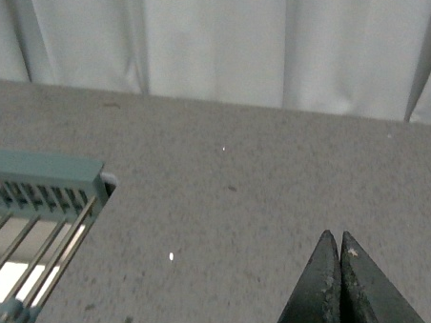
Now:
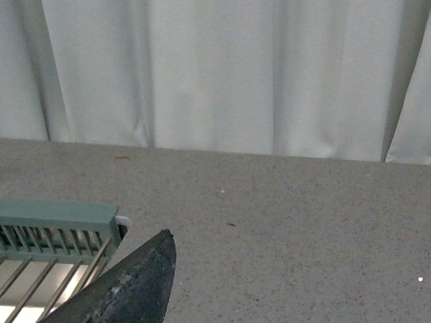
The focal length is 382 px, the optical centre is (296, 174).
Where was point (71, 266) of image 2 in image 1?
[54, 224]
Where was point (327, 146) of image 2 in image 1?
[345, 100]
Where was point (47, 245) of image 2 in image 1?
[26, 201]
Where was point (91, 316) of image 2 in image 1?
on the gripper
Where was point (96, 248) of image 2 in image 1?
[81, 206]
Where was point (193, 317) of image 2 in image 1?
[183, 298]
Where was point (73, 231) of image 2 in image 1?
[55, 188]
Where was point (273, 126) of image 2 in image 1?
[283, 75]
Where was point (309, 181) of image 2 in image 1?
[322, 141]
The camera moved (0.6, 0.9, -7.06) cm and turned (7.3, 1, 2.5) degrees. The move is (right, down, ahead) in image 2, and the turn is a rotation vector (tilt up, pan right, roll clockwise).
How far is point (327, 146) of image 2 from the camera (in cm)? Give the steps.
In image 1: (345, 100)
Lens distortion: small
Corrected for the turn = (345, 100) rotated by (-7.3, -1, -2.5) degrees = (335, 148)
Disparity in x = 335 - 327 = 8 px, too small to triangulate
Estimated depth ~ 64.8 cm
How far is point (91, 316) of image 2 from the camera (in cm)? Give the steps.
In image 1: it moves with the camera, so can't triangulate
Estimated depth ~ 6.7 cm
